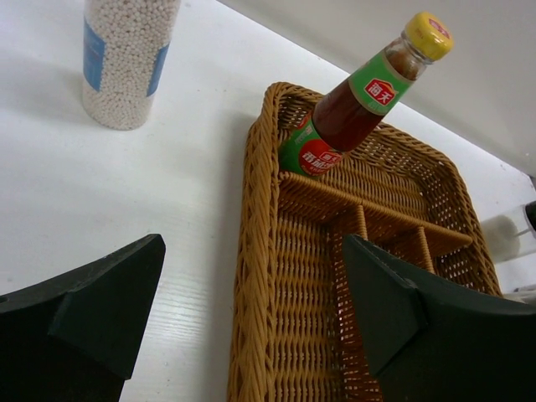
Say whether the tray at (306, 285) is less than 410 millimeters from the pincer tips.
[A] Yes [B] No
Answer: [A]
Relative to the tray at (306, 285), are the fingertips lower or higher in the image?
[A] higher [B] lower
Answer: [A]
